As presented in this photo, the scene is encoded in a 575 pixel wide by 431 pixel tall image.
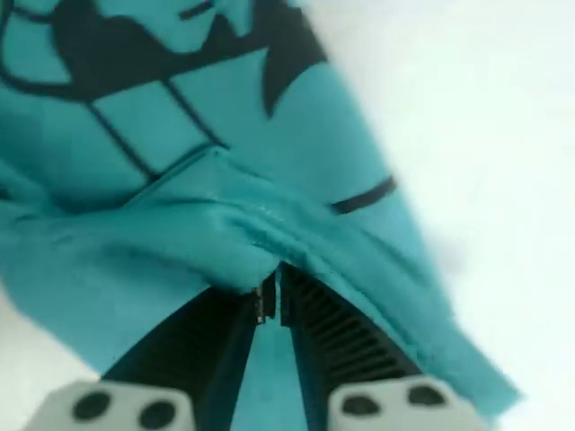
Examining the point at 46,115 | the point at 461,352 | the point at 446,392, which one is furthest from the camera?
the point at 461,352

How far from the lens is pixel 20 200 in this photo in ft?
0.39

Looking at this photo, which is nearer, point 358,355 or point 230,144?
point 358,355

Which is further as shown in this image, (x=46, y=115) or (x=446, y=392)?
(x=46, y=115)

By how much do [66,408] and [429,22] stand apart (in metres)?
0.13

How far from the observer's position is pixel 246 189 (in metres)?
0.12

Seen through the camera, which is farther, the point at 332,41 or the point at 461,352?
the point at 461,352

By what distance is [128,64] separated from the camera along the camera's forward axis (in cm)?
10.9

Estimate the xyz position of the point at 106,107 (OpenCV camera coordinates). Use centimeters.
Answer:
(-4.8, -2.8, 11.2)

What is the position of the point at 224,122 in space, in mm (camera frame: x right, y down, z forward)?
(-17, -25, 116)

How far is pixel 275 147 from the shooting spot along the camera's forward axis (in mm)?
118

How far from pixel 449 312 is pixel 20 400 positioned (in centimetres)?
15.7

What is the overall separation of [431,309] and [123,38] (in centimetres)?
12.5

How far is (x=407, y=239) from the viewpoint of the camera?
0.13 meters

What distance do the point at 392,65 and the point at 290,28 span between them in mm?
34

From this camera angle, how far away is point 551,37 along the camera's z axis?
122 mm

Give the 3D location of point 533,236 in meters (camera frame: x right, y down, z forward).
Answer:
(0.087, 0.009, 0.143)

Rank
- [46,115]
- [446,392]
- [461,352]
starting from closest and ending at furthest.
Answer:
[446,392]
[46,115]
[461,352]

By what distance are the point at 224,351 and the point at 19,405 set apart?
0.355ft

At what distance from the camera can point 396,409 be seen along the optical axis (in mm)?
73

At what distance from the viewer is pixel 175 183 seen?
120 mm

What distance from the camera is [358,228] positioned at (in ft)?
0.42
